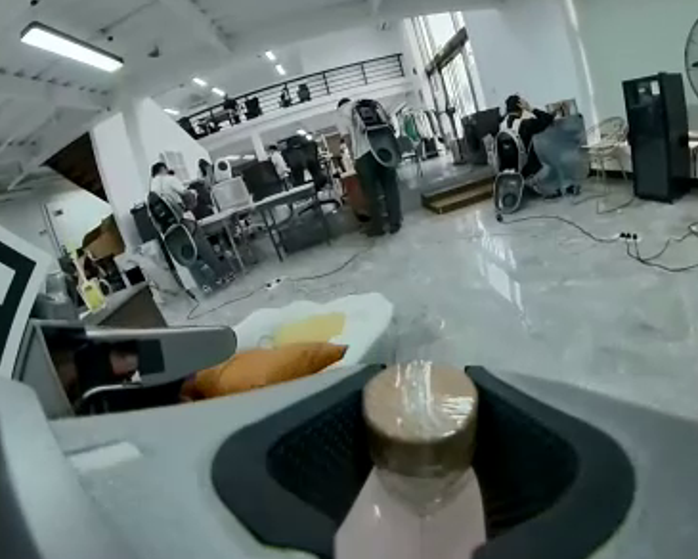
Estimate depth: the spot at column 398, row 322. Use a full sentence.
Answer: The camera's distance to the spot at column 398, row 322 comes out to 5.3 feet.
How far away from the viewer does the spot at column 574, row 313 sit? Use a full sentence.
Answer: Seen from the camera, the spot at column 574, row 313 lies at a depth of 3.4 feet.
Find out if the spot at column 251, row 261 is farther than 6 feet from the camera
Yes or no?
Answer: yes
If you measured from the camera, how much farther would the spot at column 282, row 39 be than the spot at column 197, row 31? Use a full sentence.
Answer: Measured from the camera, the spot at column 282, row 39 sits behind the spot at column 197, row 31 by 1.8 feet.
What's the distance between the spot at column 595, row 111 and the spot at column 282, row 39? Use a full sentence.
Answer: A straight line from the spot at column 595, row 111 to the spot at column 282, row 39 would be 12.9 feet long.
